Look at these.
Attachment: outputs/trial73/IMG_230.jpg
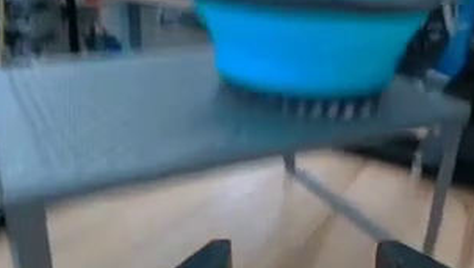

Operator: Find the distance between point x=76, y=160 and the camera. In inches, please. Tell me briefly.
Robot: Looks like 10.7 inches.
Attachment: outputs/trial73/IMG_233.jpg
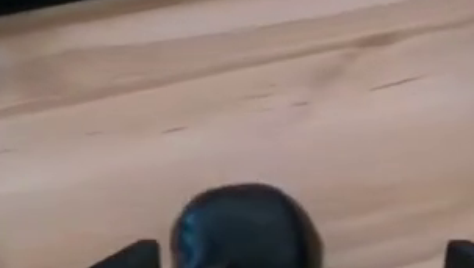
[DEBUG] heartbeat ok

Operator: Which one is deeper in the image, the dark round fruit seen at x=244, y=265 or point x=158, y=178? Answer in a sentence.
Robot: Point x=158, y=178 is the farther one.
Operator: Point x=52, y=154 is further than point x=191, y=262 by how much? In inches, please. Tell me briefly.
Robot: By about 2.9 inches.
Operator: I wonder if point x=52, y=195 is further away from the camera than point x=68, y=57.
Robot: no
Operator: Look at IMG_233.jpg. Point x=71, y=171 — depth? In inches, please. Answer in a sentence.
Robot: It's about 9.1 inches away.
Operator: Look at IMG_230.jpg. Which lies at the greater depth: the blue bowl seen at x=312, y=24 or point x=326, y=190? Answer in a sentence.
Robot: It's point x=326, y=190.
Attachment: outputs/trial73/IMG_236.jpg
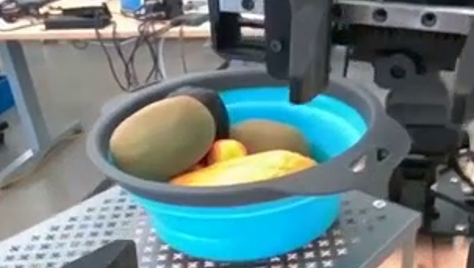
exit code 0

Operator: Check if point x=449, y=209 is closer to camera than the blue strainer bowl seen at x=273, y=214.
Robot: no
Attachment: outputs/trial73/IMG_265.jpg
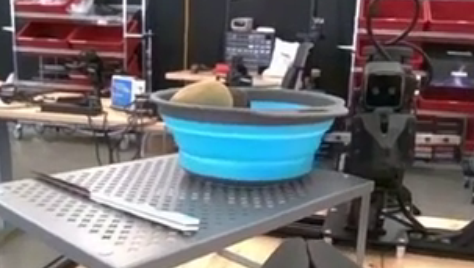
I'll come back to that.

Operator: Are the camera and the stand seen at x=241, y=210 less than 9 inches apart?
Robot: no
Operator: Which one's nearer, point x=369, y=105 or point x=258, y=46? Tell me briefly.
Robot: Going with point x=369, y=105.
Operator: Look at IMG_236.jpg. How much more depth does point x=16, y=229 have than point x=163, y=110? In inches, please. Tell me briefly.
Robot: Estimated 74.4 inches.
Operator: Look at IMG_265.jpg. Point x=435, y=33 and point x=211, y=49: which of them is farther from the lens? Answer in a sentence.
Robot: Point x=211, y=49 is the farther one.
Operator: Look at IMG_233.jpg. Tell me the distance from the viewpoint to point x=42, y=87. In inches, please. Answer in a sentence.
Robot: Point x=42, y=87 sits about 10.1 inches away.
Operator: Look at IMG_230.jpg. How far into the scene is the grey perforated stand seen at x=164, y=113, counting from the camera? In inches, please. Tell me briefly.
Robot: Depth: 13.4 inches.
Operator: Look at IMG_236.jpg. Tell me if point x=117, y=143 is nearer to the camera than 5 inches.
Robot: no
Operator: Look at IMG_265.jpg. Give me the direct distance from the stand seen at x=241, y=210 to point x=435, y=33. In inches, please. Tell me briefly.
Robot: Roughly 158.2 inches.
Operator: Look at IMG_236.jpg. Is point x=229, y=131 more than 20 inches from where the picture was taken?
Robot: no
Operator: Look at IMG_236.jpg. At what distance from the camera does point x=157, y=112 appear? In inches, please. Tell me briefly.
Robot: About 13.1 inches.
